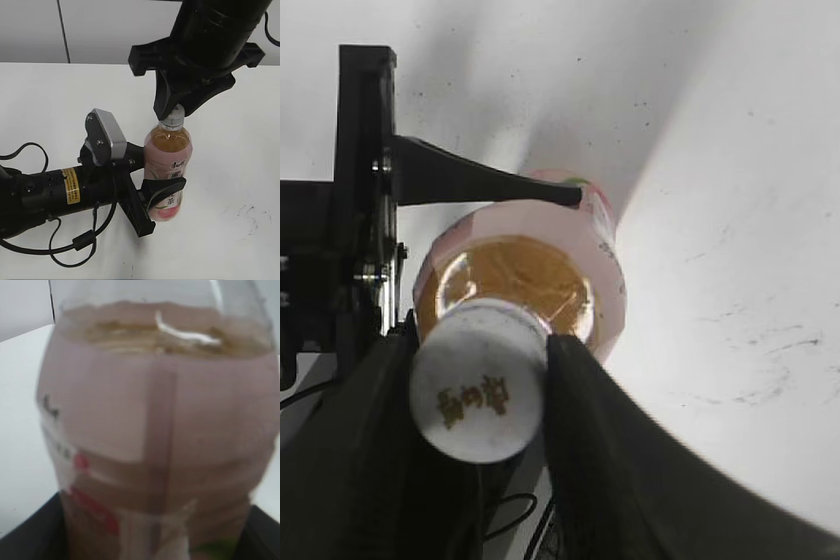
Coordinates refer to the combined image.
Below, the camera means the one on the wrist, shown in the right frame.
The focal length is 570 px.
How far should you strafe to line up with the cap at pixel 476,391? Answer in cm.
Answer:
0.1 to the left
